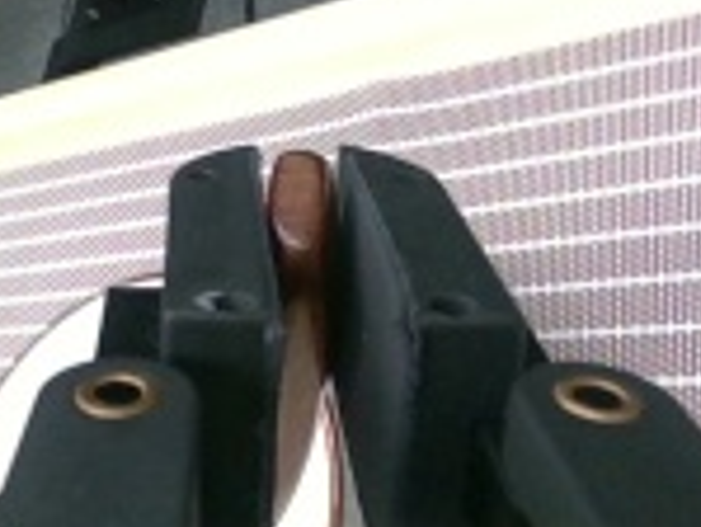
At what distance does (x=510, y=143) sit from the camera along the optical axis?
29.9cm

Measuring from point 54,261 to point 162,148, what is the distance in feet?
0.201

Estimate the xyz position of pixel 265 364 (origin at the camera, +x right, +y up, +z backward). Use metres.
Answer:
(-0.007, -0.007, -0.077)

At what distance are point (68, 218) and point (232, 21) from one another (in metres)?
1.082

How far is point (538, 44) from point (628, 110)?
3.8 centimetres

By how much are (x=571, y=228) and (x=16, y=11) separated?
141.3 centimetres

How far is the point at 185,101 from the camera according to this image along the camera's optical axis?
382mm

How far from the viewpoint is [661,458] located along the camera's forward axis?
6.5cm

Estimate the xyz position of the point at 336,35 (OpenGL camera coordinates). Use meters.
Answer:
(-0.005, 0.080, -0.354)

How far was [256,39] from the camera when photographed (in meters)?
0.376

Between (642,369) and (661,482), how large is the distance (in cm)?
19.7

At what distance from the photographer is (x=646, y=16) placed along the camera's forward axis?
0.292 meters

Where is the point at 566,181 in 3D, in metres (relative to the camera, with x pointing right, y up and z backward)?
(0.057, 0.023, -0.284)

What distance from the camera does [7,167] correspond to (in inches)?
16.87

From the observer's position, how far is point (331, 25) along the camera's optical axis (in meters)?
0.358

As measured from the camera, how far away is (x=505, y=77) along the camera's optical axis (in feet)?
1.013

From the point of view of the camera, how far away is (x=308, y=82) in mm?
352
